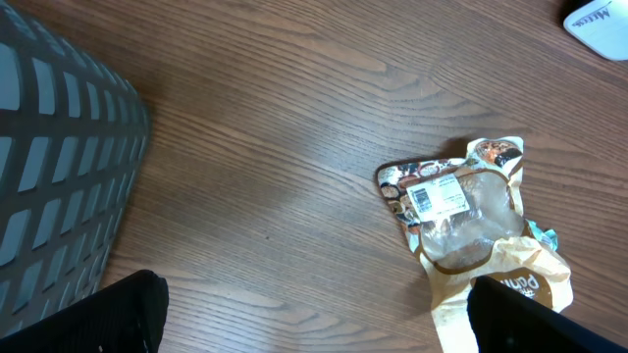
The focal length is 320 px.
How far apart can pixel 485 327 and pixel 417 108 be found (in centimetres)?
29.1

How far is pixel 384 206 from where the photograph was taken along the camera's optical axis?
0.356 m

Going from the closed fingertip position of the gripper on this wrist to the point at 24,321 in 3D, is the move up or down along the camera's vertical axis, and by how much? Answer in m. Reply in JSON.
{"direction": "down", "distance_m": 0.048}

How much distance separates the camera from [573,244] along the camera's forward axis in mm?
386

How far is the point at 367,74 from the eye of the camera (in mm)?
337

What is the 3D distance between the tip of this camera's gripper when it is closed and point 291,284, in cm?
27.7

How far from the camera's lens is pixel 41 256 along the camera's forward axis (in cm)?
17.3

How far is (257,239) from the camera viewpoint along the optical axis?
347 mm

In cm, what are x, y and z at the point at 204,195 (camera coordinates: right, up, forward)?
(-11.8, -1.9, 33.6)

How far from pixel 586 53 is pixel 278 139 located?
0.361 m

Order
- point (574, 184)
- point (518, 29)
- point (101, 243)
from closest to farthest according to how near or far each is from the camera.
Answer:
point (101, 243), point (518, 29), point (574, 184)

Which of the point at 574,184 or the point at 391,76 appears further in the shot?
the point at 574,184

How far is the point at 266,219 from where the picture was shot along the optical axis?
345mm

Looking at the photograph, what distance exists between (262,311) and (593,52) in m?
0.476

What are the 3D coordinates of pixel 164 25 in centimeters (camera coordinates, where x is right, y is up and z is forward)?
(-15.0, 15.0, 31.2)

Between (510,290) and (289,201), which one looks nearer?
(510,290)

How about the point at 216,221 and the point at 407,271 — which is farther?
the point at 407,271

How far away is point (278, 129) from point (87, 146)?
18.1cm

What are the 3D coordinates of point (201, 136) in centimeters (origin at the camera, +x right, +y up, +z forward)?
(-11.8, 4.2, 32.8)

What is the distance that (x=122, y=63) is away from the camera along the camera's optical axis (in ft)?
1.024

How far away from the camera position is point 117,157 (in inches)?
9.18

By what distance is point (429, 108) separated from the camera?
34.7 centimetres

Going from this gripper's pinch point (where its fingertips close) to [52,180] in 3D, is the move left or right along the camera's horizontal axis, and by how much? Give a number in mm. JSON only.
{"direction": "left", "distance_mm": 131}

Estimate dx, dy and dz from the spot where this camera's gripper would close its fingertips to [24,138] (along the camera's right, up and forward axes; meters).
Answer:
(-0.118, 0.050, 0.034)

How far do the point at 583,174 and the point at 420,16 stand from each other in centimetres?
26.9

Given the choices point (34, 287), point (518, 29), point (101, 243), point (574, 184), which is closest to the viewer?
point (34, 287)

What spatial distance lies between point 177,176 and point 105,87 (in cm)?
14.1
